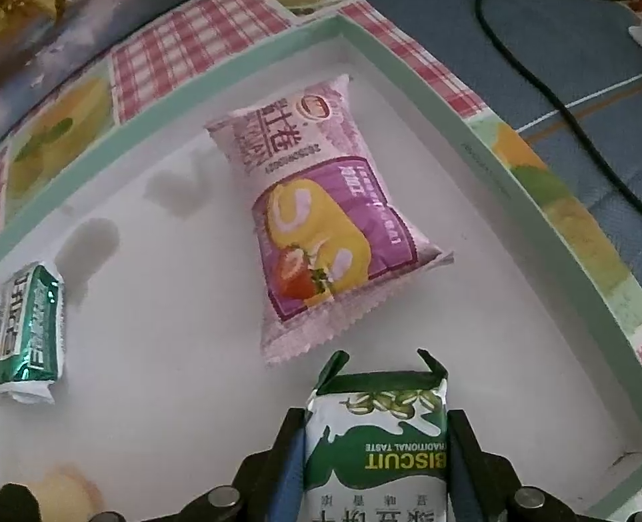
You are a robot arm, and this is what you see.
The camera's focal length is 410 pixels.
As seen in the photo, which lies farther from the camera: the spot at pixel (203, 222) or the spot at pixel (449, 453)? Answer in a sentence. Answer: Out of the spot at pixel (203, 222) and the spot at pixel (449, 453), the one further from the camera is the spot at pixel (203, 222).
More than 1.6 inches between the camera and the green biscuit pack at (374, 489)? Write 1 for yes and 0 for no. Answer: 1
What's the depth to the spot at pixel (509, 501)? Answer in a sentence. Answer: The camera is separated from the spot at pixel (509, 501) by 2.6 inches.
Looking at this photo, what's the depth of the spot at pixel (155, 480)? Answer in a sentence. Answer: By my estimate, the spot at pixel (155, 480) is 5.4 inches from the camera.
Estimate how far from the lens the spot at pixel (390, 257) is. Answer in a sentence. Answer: From the lens, the spot at pixel (390, 257) is about 4.7 inches away.
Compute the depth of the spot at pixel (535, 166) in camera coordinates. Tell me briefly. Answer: The spot at pixel (535, 166) sits 6.1 inches from the camera.
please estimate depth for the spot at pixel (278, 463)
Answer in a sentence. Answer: In camera coordinates, the spot at pixel (278, 463) has a depth of 3.5 inches.
